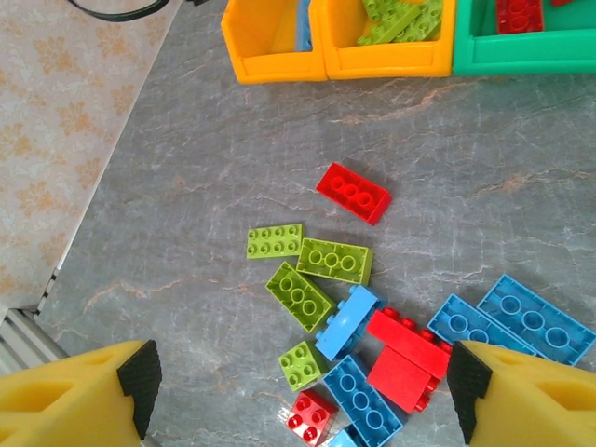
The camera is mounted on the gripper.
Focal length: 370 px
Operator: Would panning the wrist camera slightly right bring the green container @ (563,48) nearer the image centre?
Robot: yes
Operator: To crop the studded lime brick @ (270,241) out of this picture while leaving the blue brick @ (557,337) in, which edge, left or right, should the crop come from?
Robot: left
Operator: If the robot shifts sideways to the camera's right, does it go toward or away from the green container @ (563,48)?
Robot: toward
